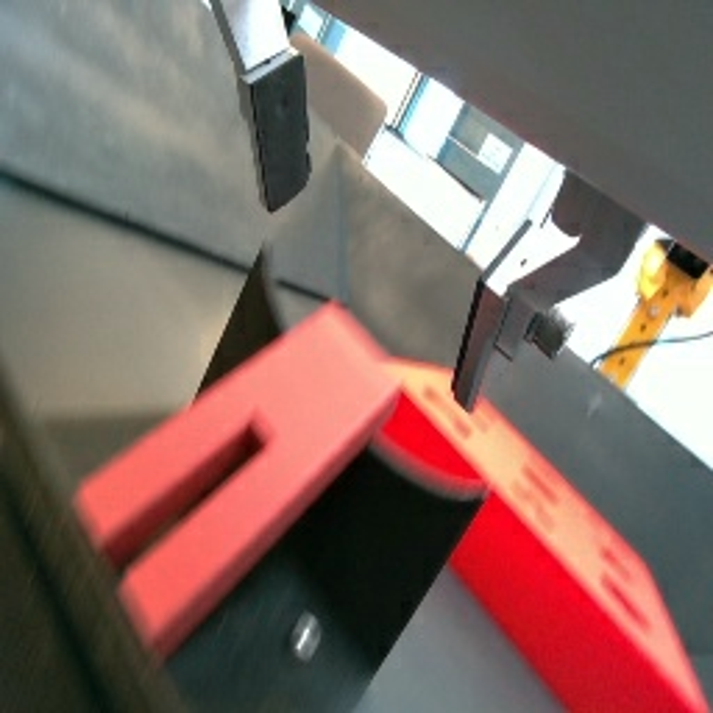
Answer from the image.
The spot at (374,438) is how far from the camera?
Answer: 16.4 cm
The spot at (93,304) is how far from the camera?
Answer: 22.6 cm
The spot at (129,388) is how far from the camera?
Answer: 19.8 cm
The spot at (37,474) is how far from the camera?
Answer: 9.4 cm
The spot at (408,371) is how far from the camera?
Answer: 34.0 cm
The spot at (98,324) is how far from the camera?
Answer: 21.7 cm
